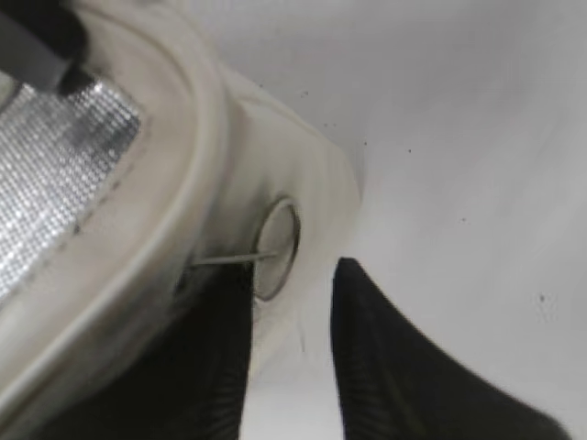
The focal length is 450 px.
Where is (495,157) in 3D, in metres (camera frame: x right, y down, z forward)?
(0.076, -0.018, 0.173)

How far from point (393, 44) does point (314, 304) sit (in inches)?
4.50

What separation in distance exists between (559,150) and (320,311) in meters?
0.110

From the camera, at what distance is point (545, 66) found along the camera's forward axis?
0.563 ft

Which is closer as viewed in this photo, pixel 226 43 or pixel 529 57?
pixel 529 57

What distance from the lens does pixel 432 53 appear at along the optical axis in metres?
0.185

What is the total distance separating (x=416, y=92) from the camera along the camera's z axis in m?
0.185

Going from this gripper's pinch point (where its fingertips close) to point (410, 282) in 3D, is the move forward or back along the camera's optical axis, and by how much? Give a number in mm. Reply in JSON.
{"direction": "forward", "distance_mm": 56}

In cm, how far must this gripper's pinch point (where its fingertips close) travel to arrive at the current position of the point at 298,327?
7.4

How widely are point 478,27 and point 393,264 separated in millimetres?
100

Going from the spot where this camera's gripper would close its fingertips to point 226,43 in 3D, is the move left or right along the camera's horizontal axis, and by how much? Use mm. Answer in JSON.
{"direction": "left", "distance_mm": 32}

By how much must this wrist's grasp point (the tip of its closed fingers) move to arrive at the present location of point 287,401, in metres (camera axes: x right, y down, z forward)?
(-0.002, 0.056, 0.065)

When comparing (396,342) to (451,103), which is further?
(451,103)

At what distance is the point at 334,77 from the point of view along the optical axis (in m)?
0.196

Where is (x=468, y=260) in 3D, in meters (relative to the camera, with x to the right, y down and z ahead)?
(0.066, 0.022, 0.172)

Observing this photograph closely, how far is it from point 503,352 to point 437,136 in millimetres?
85

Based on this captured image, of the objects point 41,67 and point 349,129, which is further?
point 349,129

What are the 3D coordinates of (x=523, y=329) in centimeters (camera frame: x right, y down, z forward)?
(8.2, 4.6, 16.4)

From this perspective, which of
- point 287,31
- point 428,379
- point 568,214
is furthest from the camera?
point 287,31

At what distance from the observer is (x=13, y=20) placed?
6.6 centimetres

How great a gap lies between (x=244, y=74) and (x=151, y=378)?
165 mm

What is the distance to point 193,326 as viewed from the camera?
86mm

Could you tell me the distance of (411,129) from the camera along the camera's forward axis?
184mm

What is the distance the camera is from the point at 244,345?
10.8 centimetres

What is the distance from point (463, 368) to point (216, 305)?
4.8 cm

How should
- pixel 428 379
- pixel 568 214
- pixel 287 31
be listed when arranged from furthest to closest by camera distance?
pixel 287 31
pixel 568 214
pixel 428 379

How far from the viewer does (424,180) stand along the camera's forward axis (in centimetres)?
18.0
